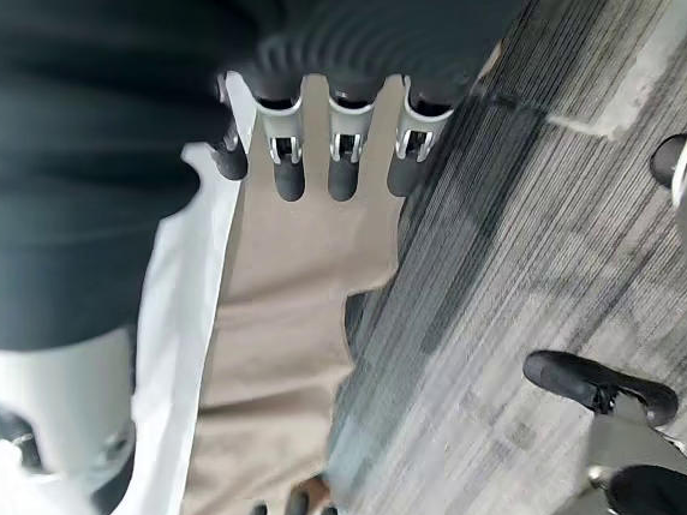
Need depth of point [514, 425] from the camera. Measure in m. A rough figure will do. 0.66 metres
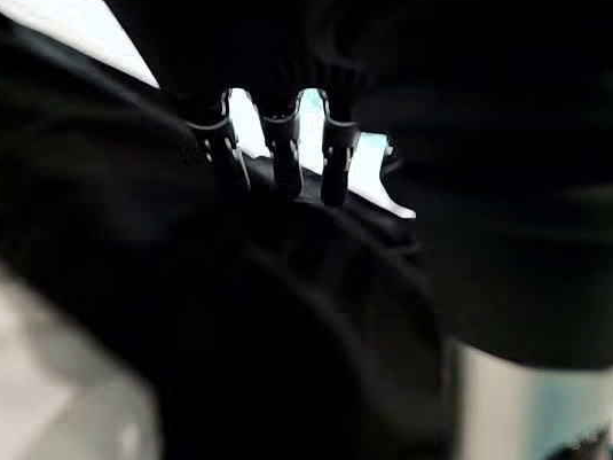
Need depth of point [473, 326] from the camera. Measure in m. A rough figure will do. 0.06 metres
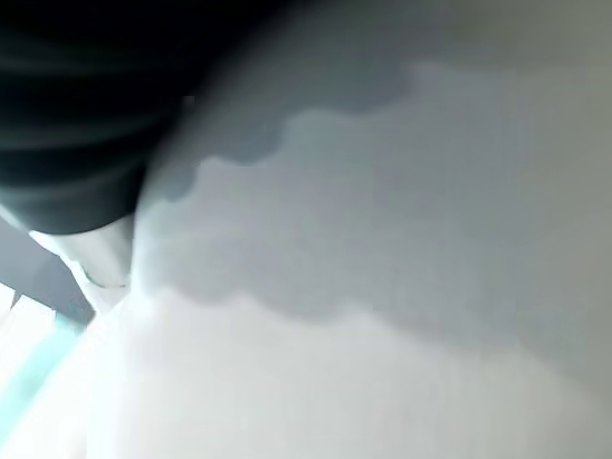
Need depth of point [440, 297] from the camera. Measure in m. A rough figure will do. 0.10 metres
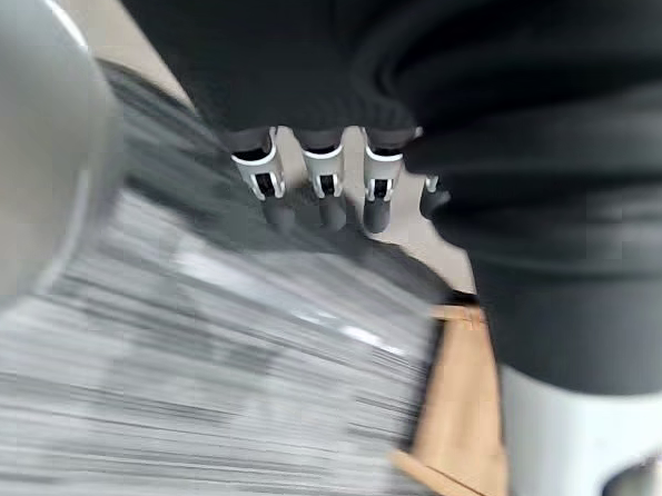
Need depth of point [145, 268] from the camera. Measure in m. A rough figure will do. 0.53 metres
